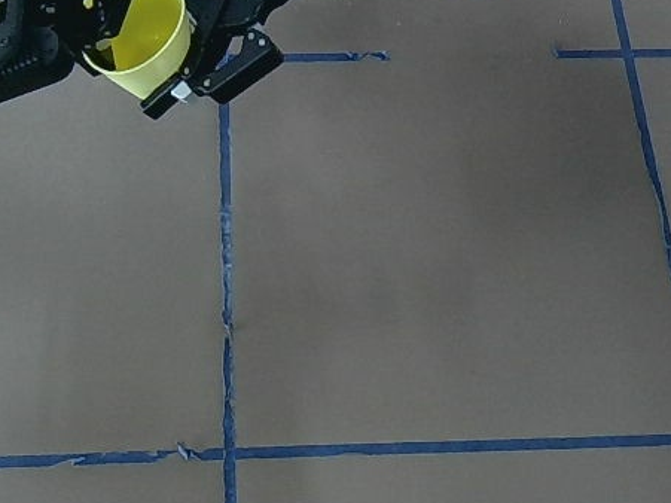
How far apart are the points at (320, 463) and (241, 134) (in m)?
0.326
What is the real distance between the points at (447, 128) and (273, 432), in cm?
34.5
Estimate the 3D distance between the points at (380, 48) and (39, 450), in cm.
50.6
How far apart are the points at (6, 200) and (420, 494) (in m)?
0.448
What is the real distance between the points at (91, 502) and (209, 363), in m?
0.150
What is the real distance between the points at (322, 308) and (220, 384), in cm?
11.2
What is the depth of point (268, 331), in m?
0.882
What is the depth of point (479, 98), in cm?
99.2
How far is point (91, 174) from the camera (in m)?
0.935
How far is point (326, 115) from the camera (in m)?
0.972
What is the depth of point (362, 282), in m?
0.906
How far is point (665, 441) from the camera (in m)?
0.856
